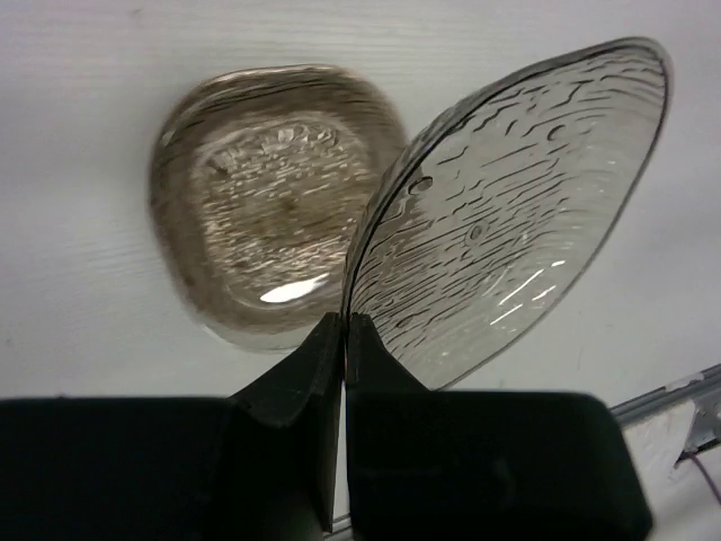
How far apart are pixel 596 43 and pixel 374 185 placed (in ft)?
0.652

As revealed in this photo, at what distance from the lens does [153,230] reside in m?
0.241

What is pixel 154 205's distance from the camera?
22.6cm

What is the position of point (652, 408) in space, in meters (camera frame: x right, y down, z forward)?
(0.355, 0.162, 0.534)

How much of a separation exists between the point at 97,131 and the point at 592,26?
324 millimetres

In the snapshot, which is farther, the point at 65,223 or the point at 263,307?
the point at 263,307

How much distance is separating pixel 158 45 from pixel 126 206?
82 millimetres

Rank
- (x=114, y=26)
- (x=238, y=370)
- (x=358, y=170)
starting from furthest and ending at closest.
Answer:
(x=238, y=370), (x=358, y=170), (x=114, y=26)

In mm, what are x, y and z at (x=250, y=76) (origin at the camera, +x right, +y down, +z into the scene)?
(-58, -104, 226)

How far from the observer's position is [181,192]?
228mm

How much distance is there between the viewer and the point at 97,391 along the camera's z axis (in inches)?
10.29

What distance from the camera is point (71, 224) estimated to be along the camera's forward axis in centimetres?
22.5

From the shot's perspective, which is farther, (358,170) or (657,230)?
(657,230)

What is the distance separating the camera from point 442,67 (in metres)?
0.274

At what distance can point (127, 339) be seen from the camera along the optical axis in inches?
10.14

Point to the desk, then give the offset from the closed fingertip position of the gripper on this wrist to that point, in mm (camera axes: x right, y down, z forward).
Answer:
(78, 135), offset (-134, -85, 64)

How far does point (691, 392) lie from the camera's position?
56.1 centimetres

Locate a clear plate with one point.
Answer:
[507, 214]

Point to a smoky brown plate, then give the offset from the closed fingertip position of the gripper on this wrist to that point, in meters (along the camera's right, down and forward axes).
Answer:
(266,197), offset (-0.051, -0.062, 0.106)

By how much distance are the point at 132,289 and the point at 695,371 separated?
63.9cm
